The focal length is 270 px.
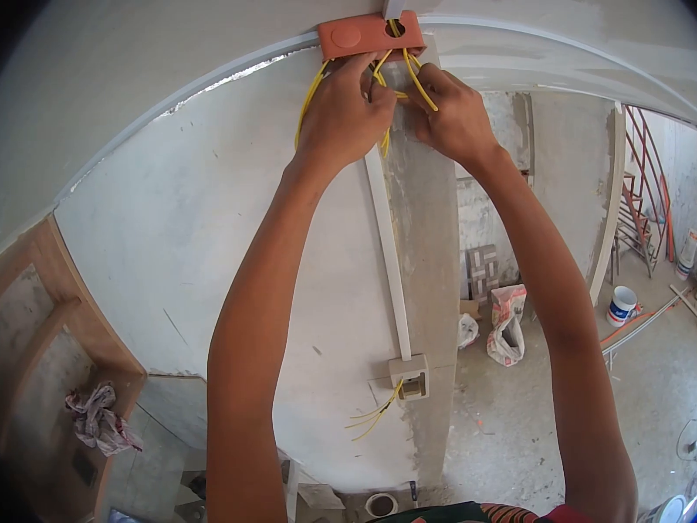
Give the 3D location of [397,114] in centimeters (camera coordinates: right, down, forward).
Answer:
(5.8, -18.2, 29.2)

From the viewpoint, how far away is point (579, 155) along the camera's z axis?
1.302 meters

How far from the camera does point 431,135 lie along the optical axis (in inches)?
9.96

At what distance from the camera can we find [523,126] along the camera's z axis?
1.897m

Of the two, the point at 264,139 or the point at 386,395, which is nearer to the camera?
the point at 264,139

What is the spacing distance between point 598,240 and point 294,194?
2.205m

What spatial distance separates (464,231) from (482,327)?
0.971 m

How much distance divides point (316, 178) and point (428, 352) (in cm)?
44.4

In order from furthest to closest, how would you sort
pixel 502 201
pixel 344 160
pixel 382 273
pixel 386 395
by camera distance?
pixel 386 395 > pixel 382 273 > pixel 502 201 > pixel 344 160

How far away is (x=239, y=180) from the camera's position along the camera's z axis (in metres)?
0.340

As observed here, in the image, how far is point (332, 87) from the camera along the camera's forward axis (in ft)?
0.638

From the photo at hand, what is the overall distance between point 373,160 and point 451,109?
0.408ft

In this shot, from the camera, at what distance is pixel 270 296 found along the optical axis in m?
0.214

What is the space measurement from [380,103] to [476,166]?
131 millimetres

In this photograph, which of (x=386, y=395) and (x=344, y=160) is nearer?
(x=344, y=160)

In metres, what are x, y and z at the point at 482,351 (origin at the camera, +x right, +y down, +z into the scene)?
(1.192, 0.807, 2.081)

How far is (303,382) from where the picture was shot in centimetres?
56.0

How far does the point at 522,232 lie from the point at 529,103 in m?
2.622

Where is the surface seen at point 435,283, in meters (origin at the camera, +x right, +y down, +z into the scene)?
(0.142, 0.036, 0.424)

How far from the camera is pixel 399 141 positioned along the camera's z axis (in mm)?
311

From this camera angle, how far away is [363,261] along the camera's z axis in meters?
0.399

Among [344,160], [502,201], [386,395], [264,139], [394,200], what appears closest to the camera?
[344,160]
